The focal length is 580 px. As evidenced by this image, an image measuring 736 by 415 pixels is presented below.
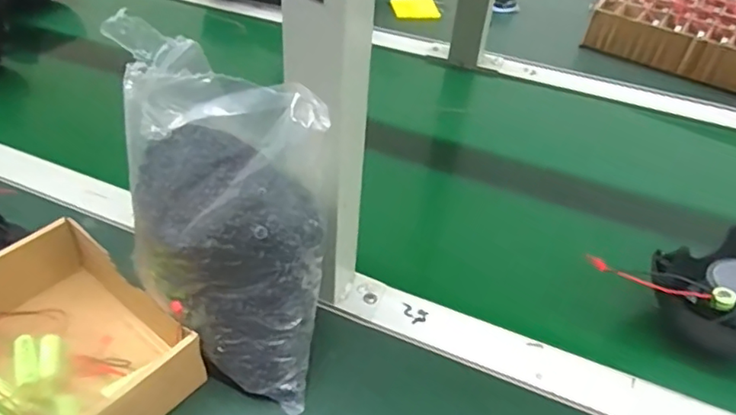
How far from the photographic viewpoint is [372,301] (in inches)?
18.34

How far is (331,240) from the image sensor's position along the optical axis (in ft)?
1.34

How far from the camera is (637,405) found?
1.363 feet

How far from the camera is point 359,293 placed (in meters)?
0.47

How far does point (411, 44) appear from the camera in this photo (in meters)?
0.79

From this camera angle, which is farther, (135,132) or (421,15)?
(421,15)

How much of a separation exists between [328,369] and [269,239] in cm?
13.1

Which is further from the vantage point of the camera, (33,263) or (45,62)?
(45,62)

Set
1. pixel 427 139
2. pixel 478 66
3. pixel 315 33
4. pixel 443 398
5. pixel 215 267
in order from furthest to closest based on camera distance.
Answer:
pixel 427 139 > pixel 478 66 > pixel 443 398 > pixel 215 267 > pixel 315 33

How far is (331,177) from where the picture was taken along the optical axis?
14.43 inches

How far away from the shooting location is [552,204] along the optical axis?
875 mm

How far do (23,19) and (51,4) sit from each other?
4.8 centimetres

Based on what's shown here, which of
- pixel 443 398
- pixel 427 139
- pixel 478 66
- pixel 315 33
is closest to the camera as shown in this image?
pixel 315 33

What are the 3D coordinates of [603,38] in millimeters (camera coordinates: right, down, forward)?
(322, -232, 814)

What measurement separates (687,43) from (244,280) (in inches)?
27.23

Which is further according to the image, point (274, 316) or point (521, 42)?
point (521, 42)

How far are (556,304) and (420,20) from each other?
1.558ft

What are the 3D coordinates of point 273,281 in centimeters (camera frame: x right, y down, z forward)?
(-5.7, 4.4, 34.9)

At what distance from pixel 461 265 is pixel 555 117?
26.9 centimetres

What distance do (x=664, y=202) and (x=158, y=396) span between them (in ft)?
2.35

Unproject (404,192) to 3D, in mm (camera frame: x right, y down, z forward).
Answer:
(55, -23, 905)

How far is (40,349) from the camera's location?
0.40 meters

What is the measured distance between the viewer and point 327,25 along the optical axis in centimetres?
30.7
